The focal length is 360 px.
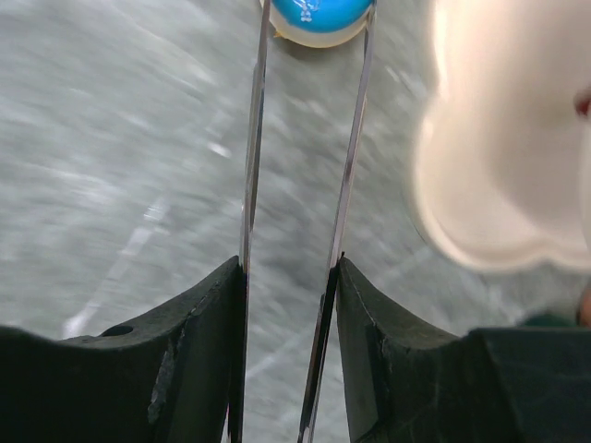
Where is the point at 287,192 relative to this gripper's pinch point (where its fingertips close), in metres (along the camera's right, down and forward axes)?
(-0.004, -0.036, 0.086)

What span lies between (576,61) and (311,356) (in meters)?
0.28

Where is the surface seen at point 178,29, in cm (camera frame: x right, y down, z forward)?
(-6.9, -10.6, 20.0)

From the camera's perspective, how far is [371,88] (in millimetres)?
233

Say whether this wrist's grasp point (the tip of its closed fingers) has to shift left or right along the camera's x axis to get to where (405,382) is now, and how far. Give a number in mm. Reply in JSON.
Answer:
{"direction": "right", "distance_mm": 20}

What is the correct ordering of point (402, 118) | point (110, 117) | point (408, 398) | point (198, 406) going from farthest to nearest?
point (402, 118) → point (110, 117) → point (198, 406) → point (408, 398)

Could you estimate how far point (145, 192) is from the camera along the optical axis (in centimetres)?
21.5

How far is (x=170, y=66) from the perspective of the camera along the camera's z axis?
203mm

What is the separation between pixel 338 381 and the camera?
278 millimetres

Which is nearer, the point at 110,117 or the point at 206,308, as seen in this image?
the point at 206,308

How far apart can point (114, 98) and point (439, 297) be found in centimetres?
26.1

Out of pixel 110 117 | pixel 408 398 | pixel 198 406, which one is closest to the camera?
pixel 408 398

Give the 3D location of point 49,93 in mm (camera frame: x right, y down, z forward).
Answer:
(-135, -67, 192)

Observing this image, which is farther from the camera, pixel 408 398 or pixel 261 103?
pixel 261 103

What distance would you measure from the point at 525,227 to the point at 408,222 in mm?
101

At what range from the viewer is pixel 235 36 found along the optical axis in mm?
208

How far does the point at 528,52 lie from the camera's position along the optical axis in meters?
0.25

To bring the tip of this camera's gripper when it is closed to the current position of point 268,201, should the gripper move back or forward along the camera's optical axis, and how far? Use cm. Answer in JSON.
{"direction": "forward", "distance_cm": 8.4}

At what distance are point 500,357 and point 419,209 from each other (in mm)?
239

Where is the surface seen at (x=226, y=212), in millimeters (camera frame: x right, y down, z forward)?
(-48, -4, 229)

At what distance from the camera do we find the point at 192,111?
211 mm

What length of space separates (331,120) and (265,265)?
10.4cm

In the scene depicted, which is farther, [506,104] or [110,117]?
[506,104]

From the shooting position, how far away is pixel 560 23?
9.68 inches

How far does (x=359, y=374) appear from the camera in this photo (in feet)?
0.24

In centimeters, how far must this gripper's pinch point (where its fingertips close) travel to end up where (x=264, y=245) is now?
9.3

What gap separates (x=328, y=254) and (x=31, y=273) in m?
0.18
